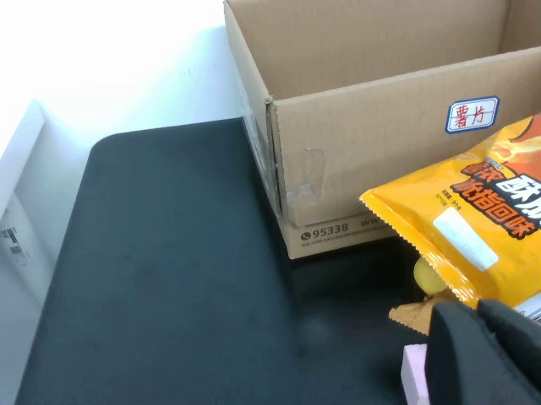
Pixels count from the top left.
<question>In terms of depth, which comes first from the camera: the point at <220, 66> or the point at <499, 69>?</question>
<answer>the point at <499, 69></answer>
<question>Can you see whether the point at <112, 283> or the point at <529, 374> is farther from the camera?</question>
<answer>the point at <112, 283></answer>
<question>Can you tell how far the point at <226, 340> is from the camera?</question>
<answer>31.1 centimetres</answer>
